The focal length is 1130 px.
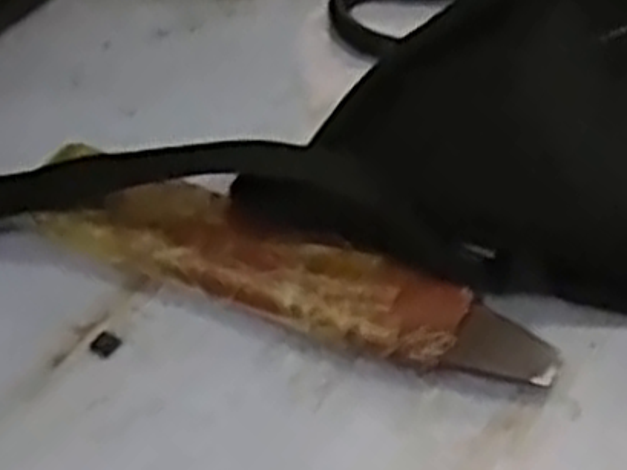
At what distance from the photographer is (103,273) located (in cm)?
38.1

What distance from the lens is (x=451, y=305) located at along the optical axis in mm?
345

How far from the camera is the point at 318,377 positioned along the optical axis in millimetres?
353

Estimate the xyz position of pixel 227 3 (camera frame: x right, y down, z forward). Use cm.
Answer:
(-3.6, -9.7, 48.4)

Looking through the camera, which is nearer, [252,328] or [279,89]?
[252,328]

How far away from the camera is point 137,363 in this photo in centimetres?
36.1

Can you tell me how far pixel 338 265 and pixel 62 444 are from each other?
0.099 meters

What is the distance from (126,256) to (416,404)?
10.8cm

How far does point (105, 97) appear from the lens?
0.438m

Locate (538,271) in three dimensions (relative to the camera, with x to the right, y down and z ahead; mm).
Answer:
(72, 12, 359)

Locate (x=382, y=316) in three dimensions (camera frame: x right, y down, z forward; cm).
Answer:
(2.1, 2.5, 34.5)

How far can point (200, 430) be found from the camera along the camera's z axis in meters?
0.343

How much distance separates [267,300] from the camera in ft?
1.162

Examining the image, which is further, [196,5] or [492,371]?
[196,5]

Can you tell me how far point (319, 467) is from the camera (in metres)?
0.330

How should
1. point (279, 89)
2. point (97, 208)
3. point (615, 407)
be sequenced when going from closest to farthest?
point (615, 407) < point (97, 208) < point (279, 89)

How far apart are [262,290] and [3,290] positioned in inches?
3.45

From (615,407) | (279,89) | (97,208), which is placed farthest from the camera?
(279,89)

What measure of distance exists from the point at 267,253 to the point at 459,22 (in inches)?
4.01

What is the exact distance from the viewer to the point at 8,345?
369 mm

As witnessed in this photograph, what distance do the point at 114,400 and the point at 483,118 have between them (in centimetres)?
14.9

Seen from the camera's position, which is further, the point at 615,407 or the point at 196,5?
the point at 196,5

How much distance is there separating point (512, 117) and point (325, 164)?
0.213ft
